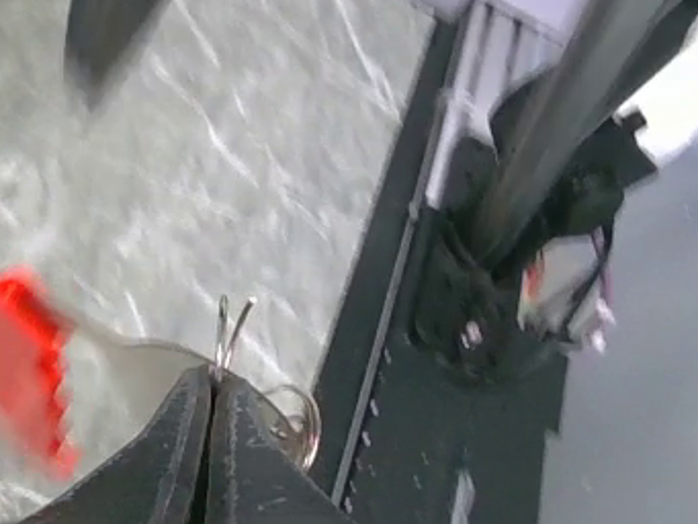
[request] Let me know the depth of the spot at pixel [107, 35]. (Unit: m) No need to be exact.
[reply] About 0.13 m from the camera.
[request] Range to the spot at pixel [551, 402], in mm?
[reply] The spot at pixel [551, 402] sits about 523 mm away.
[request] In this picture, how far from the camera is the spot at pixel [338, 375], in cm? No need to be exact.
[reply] That's 47 cm.
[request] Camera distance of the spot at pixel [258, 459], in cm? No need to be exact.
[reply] It's 10 cm away.
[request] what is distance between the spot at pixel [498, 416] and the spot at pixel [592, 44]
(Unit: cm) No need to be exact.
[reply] My estimate is 40 cm.
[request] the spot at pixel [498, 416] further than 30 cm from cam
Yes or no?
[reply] Yes.
